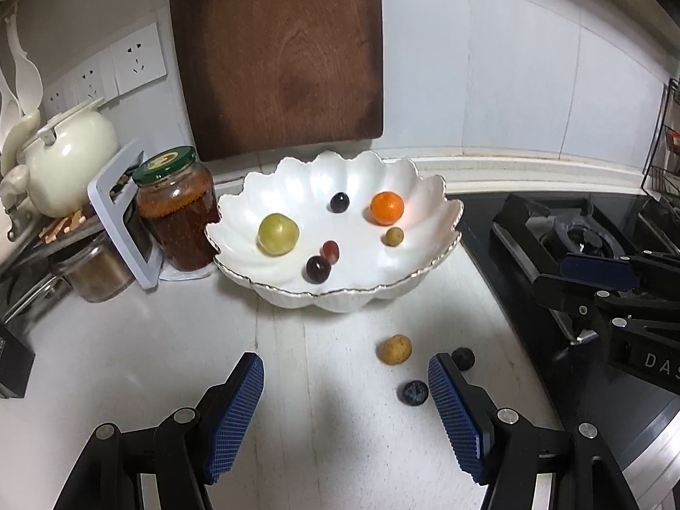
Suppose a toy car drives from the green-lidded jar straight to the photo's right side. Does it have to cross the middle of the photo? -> Yes.
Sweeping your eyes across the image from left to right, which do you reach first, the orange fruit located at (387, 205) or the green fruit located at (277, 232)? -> The green fruit.
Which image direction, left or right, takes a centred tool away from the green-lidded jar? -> Right.
